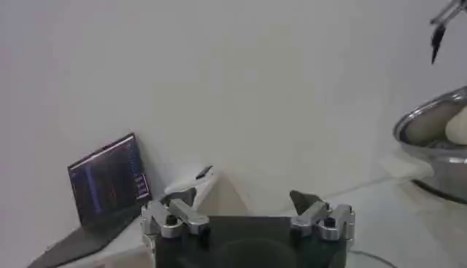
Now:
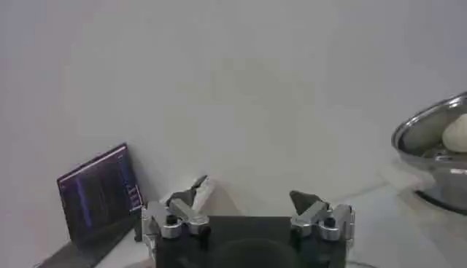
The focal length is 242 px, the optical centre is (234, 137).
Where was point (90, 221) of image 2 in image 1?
[98, 207]
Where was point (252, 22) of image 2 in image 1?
[260, 13]
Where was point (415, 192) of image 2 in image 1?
[413, 181]
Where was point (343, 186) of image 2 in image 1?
[346, 179]
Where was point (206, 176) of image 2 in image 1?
[210, 166]
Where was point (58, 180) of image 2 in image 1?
[69, 167]
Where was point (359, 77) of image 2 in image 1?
[365, 70]
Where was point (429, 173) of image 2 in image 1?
[427, 162]
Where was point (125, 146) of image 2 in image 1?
[132, 136]
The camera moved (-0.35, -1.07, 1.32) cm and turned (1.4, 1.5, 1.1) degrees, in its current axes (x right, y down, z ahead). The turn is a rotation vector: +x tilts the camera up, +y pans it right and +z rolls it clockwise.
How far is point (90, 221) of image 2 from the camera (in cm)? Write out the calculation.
Match in image 1: (98, 207)
Lens distortion: small
With the camera's turn undone = (98, 207) rotated by (-1.4, -1.5, -1.1) degrees = (90, 217)
Disparity in y = 217 - 221 = -4 px, too small to triangulate
Depth by eye ≈ 86.5 cm
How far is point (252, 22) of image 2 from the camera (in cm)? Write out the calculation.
Match in image 1: (260, 13)
Lens distortion: small
With the camera's turn undone = (260, 13) rotated by (-1.4, -1.5, -1.1) degrees = (251, 20)
Disparity in y = 20 - 22 = -2 px, too small to triangulate
Depth by eye ≈ 67.3 cm
